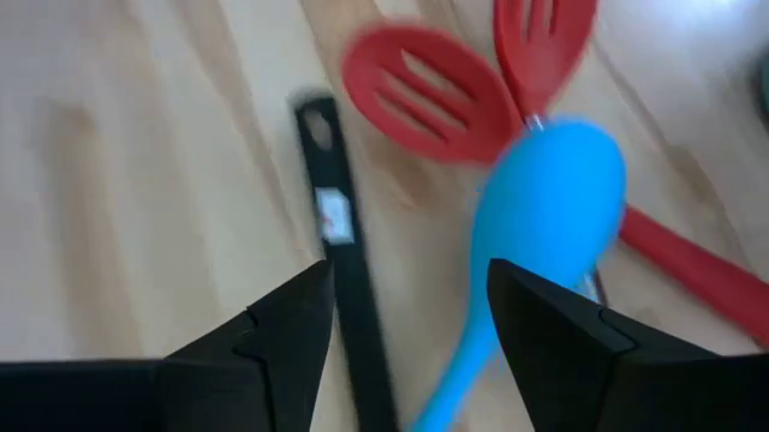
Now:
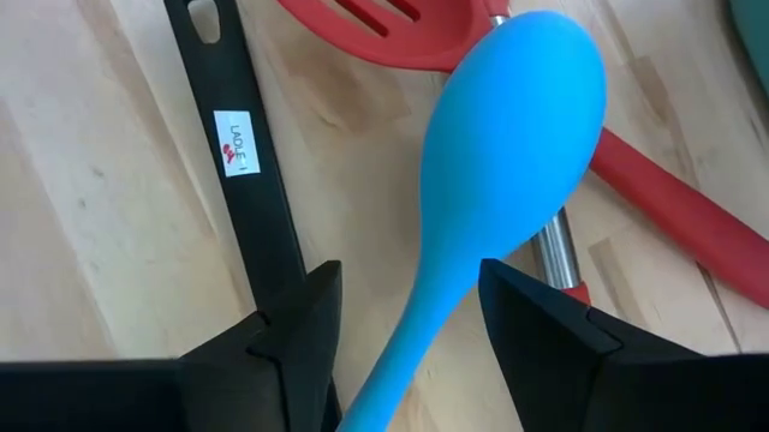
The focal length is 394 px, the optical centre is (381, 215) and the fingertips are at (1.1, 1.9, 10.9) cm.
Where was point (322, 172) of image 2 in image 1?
[396, 242]
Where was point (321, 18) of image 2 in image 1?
[398, 130]
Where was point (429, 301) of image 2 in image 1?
[474, 343]
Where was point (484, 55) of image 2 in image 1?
[517, 155]
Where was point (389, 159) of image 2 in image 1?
[449, 233]
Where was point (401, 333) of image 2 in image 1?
[452, 371]
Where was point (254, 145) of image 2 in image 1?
[345, 218]
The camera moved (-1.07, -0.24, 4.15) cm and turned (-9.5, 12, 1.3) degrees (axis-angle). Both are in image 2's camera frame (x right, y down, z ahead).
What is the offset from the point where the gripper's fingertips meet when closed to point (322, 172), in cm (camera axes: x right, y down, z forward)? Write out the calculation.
In image 1: (396, 242)
Lens distortion: small, but the point shifts too little to triangulate reliably
Estimated depth ≈ 15.1 cm
Right of the camera = (x − centre x) × depth ÷ focal length = (322 − 381) × 15.1 ÷ 394 = -2.3 cm
Down from the camera = (y − centre y) × depth ÷ focal length = (172 − 215) × 15.1 ÷ 394 = -1.6 cm
Offset = (right, down, depth) − fingertips = (-2.3, -1.6, 15.1) − (1.1, 1.9, 10.9) = (-3.4, -3.5, 4.2) cm
Between the fingers? no
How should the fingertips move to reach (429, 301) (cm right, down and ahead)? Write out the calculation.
In image 1: (474, 343)
Lens distortion: small
Corrected for the turn = (474, 343) rotated by (9.5, -12, -1.3) degrees = (390, 270)
Disparity in x = 390 − 429 = -39 px
Pixels from centre = 390 − 381 = 9 px
Depth = (focal length × move right − pixels from centre × move ahead) ÷ disparity = (394 × (-1.07) − 9 × 4.15) ÷ (-39) = (-421.58 − 37.35) ÷ (-39) = -458.93 ÷ (-39) = 11.8 cm
Right of the camera = (x − centre x) × depth ÷ focal length = (429 − 381) × 11.8 ÷ 394 = 1.4 cm
Down from the camera = (y − centre y) × depth ÷ focal length = (301 − 215) × 11.8 ÷ 394 = 2.6 cm
Offset = (right, down, depth) − fingertips = (1.4, 2.6, 11.8) − (1.1, 1.9, 10.9) = (0.3, 0.7, 0.9) cm
Between the fingers? maybe
